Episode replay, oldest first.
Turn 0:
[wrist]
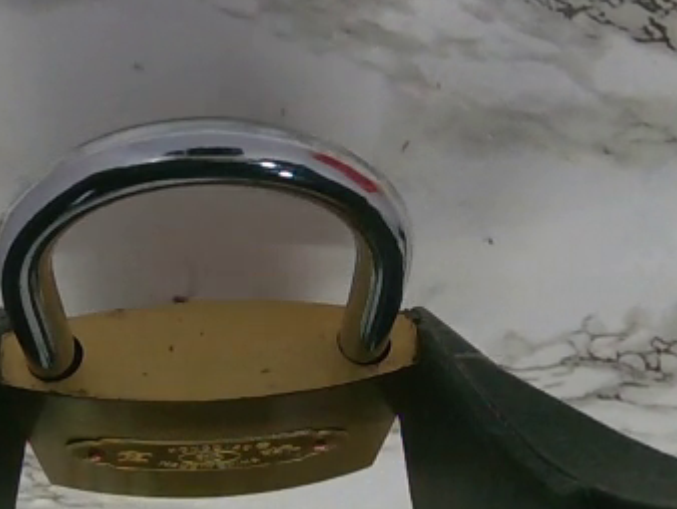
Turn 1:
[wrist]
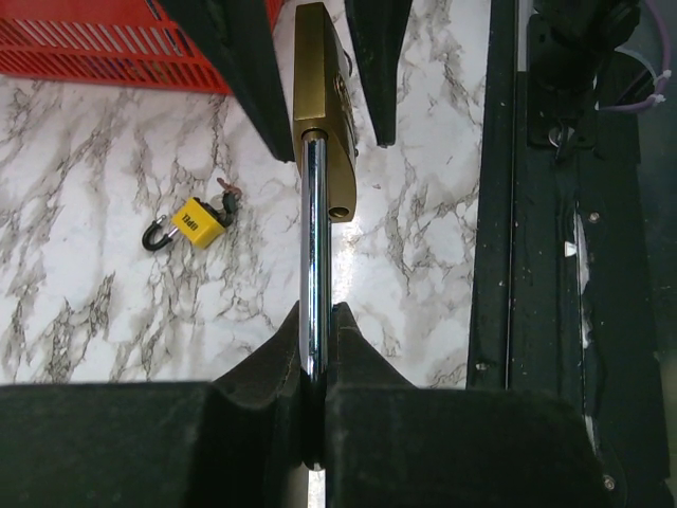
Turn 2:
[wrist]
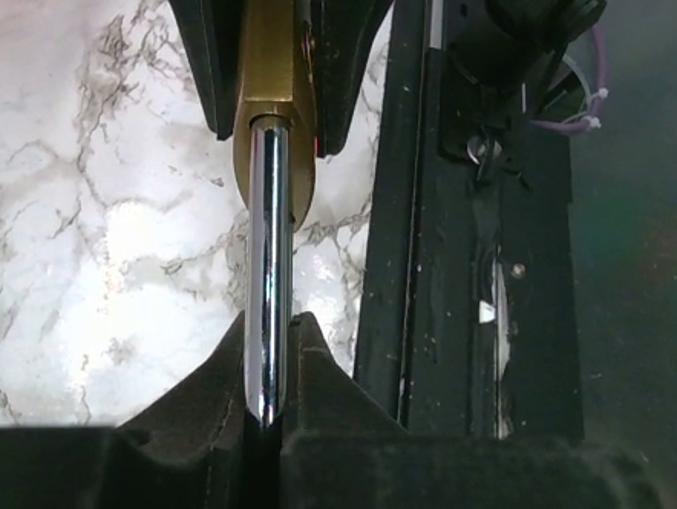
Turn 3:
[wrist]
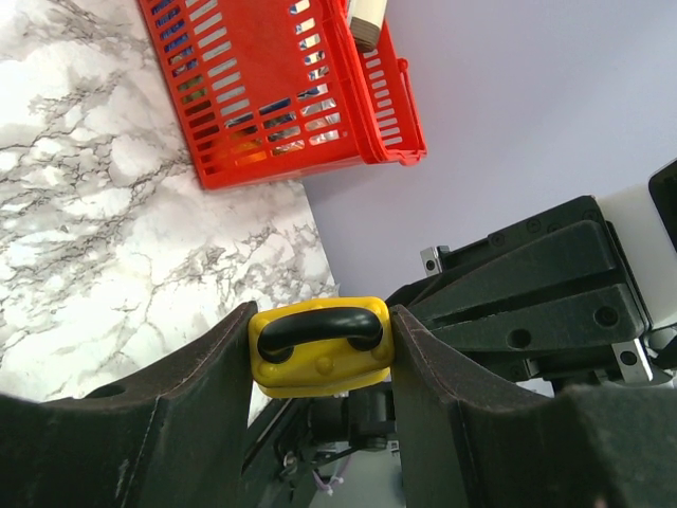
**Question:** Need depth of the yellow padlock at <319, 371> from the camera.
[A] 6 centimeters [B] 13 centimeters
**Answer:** B

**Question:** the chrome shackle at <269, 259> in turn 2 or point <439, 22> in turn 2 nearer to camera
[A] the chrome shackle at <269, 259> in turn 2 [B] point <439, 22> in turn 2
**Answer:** A

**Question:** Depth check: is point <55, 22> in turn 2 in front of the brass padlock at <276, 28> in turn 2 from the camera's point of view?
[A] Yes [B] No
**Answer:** B

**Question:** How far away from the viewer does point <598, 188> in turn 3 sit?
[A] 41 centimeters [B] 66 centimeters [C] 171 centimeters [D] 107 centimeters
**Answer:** B

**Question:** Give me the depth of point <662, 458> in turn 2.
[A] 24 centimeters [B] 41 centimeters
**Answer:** B

